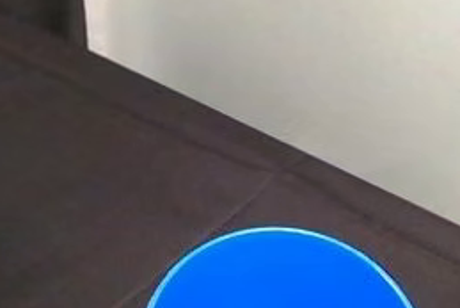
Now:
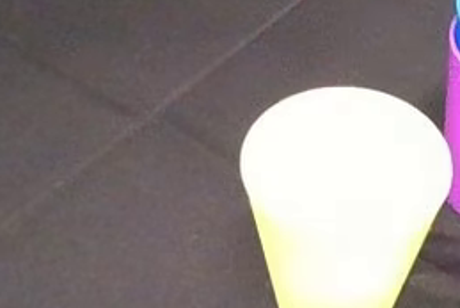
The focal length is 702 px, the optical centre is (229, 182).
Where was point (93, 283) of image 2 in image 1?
out of view
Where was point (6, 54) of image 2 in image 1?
out of view
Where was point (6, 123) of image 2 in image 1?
out of view
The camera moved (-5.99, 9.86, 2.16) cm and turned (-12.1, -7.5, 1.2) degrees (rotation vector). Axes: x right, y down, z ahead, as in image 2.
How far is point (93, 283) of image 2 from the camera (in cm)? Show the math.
Same point in image 1: out of view, so can't triangulate
Depth by eye ≈ 28.9 cm
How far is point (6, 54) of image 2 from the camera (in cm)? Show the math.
Same point in image 1: out of view, so can't triangulate
Depth by eye ≈ 38.9 cm
